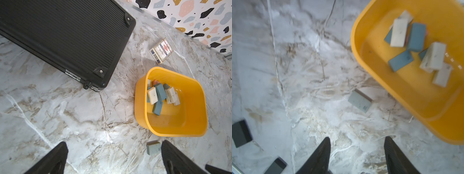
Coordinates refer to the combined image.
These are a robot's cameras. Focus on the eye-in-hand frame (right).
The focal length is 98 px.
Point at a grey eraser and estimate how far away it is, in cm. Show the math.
Location: (360, 101)
Endpoints: (351, 94), (370, 106)
Size in pixels = sqrt((370 - 351)**2 + (106 - 94)**2) = 22 px
Real size ~ 4.4 cm
Depth = focal length * real size / size in pixels = 98 * 4.4 / 22 = 19.6 cm
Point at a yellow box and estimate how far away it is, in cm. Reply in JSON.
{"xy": [409, 96], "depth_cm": 20.4}
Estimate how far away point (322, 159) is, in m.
0.075
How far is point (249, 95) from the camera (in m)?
0.204
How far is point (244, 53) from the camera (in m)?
0.206
